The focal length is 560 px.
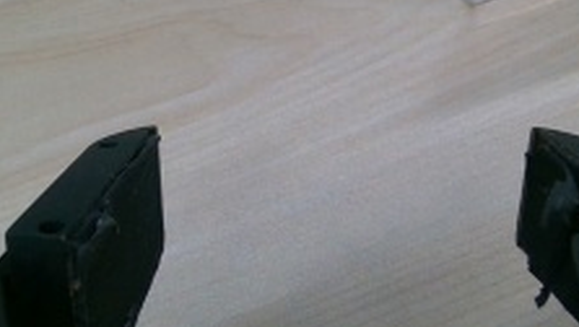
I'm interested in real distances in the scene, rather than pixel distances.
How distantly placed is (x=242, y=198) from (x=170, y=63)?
0.166 feet

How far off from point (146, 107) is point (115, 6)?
0.142 ft

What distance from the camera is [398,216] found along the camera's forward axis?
0.445 feet

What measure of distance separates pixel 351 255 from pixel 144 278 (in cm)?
5.7

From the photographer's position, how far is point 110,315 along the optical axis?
0.247ft

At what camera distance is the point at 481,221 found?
133mm

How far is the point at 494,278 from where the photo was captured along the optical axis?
0.126 meters

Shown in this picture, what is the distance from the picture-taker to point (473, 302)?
125mm

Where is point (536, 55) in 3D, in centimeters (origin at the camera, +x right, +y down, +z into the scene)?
(7.0, -3.0, 15.6)

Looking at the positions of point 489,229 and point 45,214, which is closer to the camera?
point 45,214

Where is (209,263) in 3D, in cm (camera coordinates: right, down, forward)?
(-1.9, 2.3, 13.3)

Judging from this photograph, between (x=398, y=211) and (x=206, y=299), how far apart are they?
0.163ft

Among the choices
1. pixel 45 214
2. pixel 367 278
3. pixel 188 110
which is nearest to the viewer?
pixel 45 214

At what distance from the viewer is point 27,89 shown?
0.536ft

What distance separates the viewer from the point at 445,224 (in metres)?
0.134

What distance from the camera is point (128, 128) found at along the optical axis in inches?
6.08

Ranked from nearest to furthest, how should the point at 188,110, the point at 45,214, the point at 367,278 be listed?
the point at 45,214 < the point at 367,278 < the point at 188,110

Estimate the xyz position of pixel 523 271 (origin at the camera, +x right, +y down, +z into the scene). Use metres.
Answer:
(0.053, 0.024, 0.127)

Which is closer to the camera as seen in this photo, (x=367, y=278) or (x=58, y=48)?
(x=367, y=278)

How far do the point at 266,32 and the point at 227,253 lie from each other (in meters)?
0.070

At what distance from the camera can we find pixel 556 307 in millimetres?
122

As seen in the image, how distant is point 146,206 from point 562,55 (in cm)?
12.5
